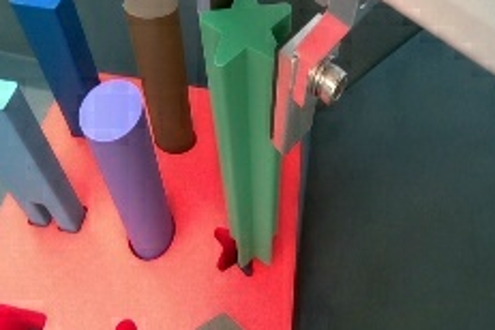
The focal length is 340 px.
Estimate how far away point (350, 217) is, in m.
0.265
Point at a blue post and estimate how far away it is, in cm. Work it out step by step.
Position in the image: (48, 16)
Edge pixels: (41, 63), (87, 42)
Size in pixels = sqrt((87 - 41)^2 + (63 - 42)^2) = 51 px
Physical size: about 3.4 cm
Depth = focal length * physical size / size in pixels = 340 * 3.4 / 51 = 22.7 cm
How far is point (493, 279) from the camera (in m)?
0.173
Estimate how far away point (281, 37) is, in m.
0.148
